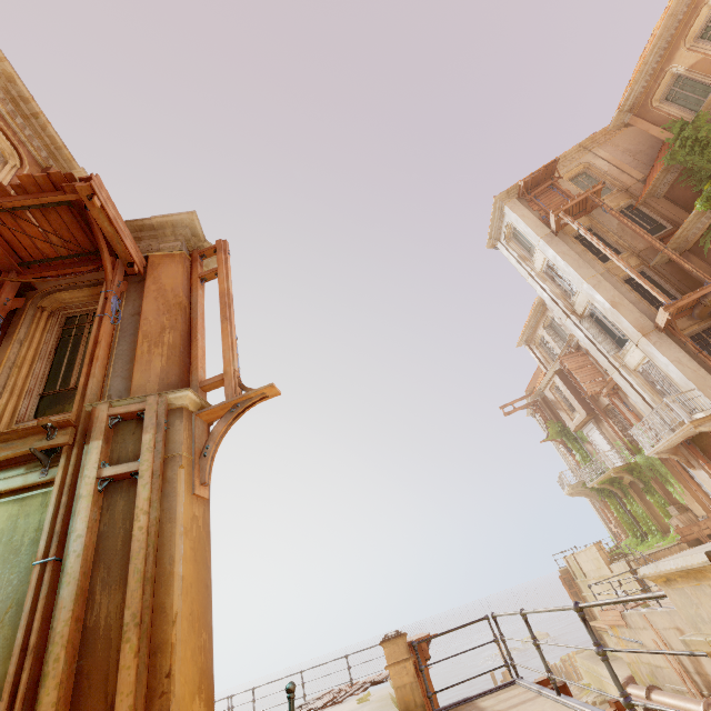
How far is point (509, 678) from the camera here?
30.1 m

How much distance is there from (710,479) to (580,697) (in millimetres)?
19240

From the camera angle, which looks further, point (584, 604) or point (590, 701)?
point (590, 701)

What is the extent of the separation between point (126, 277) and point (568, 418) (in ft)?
100

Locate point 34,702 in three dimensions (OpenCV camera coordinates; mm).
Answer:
(-2833, 3069, 3143)

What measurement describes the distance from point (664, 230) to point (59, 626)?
80.3 ft

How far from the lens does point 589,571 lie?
23.1 m

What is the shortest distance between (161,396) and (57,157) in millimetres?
8757

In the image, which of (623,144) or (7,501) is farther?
(623,144)

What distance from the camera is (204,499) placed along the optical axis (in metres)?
4.75

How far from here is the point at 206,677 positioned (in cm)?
364

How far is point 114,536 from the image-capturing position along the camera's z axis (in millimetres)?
3992

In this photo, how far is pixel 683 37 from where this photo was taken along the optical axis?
15.8m

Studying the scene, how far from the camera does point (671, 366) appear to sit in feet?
48.2

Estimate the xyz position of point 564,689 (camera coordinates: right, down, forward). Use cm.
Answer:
(321, 512, 546)

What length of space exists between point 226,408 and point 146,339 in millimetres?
2033

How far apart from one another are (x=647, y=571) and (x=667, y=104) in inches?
945

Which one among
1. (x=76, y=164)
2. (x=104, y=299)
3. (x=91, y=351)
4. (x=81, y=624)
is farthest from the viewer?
(x=76, y=164)

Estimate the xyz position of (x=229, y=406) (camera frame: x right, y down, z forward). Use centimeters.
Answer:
(-188, 75, 530)

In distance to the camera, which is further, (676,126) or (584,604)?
(676,126)

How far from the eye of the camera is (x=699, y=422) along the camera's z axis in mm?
13188

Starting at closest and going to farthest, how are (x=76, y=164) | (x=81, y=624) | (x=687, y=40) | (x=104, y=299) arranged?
(x=81, y=624) → (x=104, y=299) → (x=76, y=164) → (x=687, y=40)

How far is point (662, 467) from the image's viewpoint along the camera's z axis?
2066 centimetres
